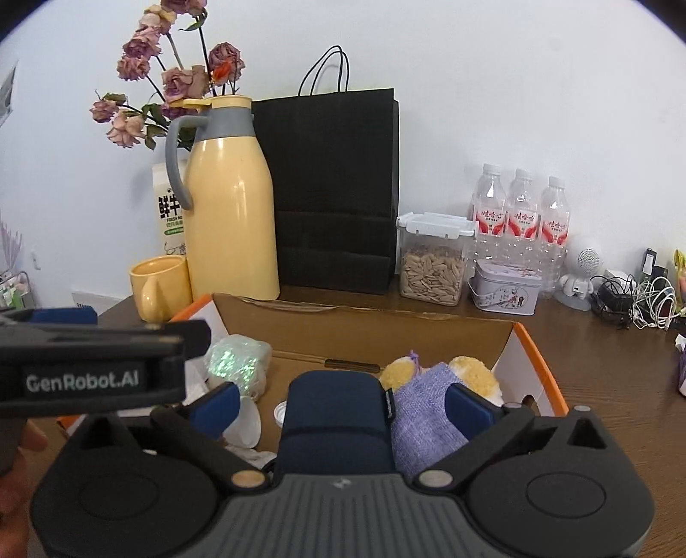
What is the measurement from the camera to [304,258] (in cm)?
53.1

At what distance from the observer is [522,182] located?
0.466 metres

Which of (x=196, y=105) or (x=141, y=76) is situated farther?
(x=141, y=76)

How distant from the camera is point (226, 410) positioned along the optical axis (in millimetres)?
114

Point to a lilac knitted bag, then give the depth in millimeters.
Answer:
(422, 404), 192 millimeters

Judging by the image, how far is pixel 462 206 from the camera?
1.759 ft

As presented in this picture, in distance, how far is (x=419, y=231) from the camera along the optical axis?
439mm

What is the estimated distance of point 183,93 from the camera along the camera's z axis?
0.360 meters

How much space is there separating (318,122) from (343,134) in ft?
0.155

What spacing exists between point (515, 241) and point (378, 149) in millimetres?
278

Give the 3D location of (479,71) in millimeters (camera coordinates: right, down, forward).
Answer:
(243, -428, 414)

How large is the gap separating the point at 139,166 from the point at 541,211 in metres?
0.931

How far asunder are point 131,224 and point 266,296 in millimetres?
600

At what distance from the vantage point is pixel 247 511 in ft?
0.150

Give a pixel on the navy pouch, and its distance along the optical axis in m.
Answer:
[337,419], 0.187 m

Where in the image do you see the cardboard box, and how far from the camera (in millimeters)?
(528,344), 244 millimeters

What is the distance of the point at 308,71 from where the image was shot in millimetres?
484

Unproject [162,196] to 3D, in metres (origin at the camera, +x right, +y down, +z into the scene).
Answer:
(-0.316, -0.198, 0.467)

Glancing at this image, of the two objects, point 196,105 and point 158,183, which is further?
point 158,183

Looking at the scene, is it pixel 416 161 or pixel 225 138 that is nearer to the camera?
pixel 225 138
